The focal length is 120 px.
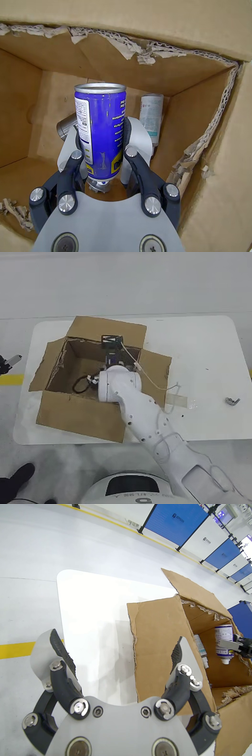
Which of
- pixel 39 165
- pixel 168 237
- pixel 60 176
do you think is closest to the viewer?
pixel 168 237

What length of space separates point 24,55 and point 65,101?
108 millimetres

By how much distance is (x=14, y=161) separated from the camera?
21.9 centimetres

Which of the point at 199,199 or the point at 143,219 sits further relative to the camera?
the point at 199,199

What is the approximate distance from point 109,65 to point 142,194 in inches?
5.92

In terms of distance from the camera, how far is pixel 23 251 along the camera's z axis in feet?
0.369

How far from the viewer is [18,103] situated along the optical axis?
20.1 cm

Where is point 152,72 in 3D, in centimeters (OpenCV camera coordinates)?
(3.1, -6.4, 14.2)

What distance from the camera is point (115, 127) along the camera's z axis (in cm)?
9.7

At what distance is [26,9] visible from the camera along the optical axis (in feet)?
0.301

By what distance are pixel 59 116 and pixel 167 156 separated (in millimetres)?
236

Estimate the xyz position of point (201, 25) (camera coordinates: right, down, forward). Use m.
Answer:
(0.058, -0.076, 0.087)

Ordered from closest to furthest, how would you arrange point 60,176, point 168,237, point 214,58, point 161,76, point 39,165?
point 168,237 < point 60,176 < point 214,58 < point 161,76 < point 39,165

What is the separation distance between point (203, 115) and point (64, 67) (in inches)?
8.81

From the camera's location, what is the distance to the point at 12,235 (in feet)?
0.375

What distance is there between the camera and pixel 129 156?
8.7 centimetres

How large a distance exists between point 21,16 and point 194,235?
0.258 metres

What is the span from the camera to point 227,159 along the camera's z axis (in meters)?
0.098

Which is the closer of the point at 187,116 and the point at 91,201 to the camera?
the point at 91,201

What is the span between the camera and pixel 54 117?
0.254 metres

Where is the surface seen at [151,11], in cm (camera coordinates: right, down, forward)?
(2.0, -9.0, 8.8)

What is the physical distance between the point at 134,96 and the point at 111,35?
157 millimetres
